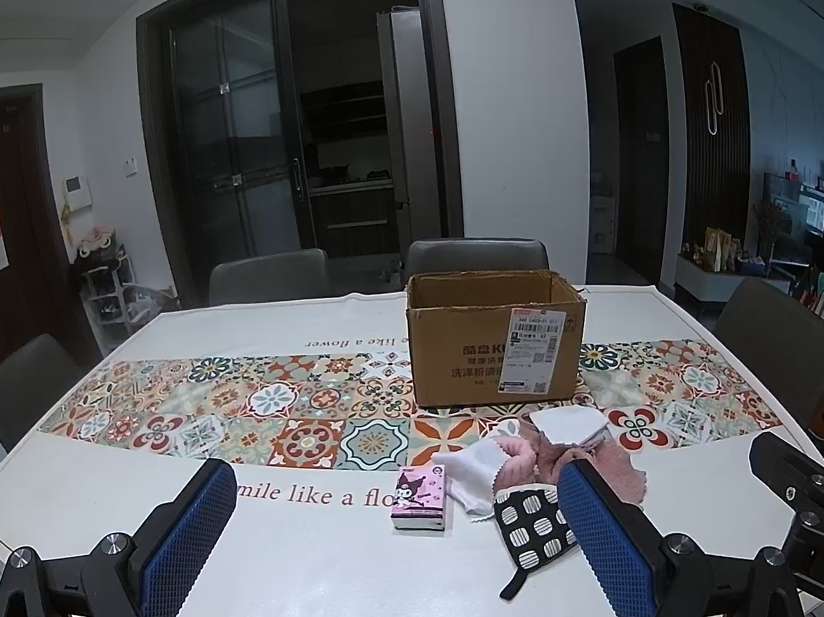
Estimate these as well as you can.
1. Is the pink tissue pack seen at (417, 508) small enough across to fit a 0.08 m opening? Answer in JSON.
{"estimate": true}
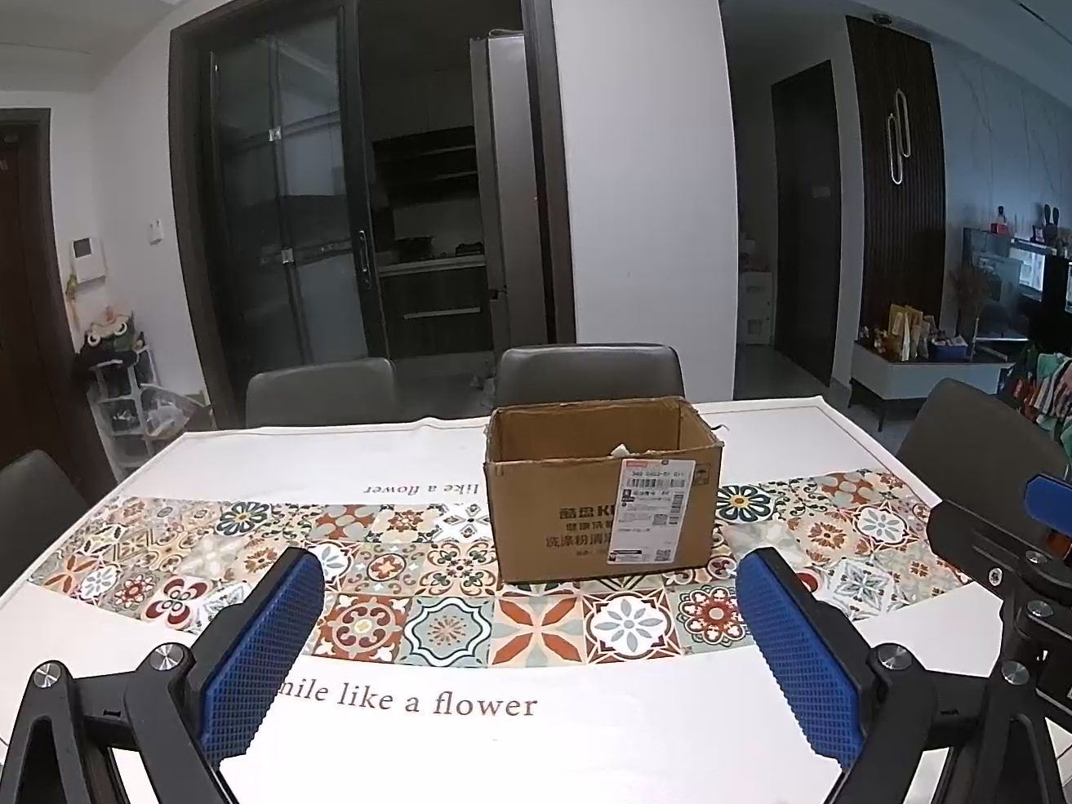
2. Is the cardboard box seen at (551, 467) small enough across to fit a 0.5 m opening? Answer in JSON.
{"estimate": true}
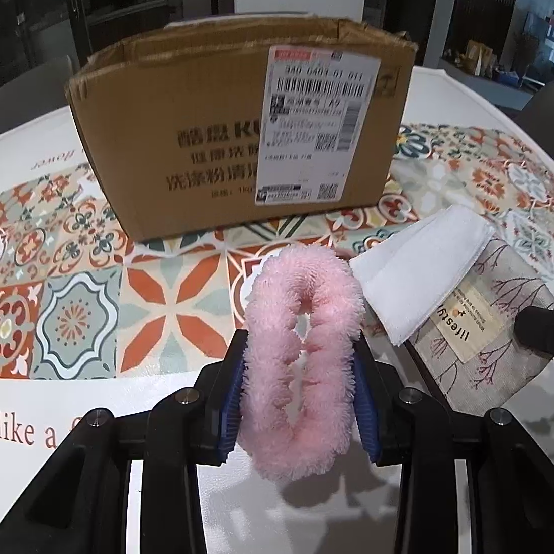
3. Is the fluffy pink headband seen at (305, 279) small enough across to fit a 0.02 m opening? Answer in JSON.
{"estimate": false}
